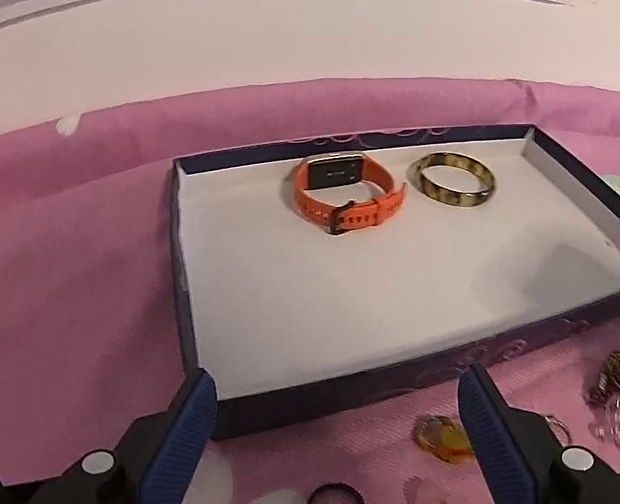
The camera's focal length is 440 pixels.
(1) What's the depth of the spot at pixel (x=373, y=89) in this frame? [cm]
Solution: 36.7 centimetres
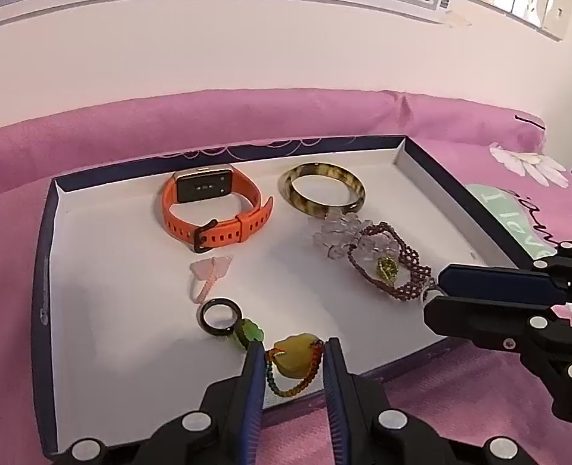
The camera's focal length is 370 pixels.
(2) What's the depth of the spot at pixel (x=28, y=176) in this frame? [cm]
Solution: 26.1 centimetres
